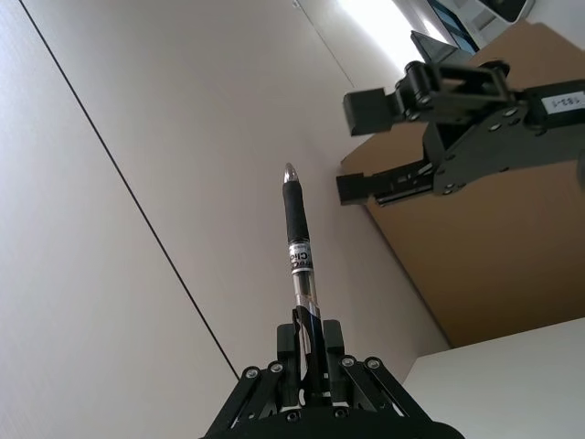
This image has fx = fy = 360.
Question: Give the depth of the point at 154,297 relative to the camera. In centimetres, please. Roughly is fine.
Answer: 52 centimetres

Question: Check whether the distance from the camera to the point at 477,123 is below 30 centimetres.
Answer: yes

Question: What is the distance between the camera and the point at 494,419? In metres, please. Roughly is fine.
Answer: 0.53 metres

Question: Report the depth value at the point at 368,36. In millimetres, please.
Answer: 1473 millimetres

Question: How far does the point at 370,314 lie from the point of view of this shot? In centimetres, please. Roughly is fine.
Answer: 79 centimetres

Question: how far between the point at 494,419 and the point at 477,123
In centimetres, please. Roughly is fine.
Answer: 55 centimetres

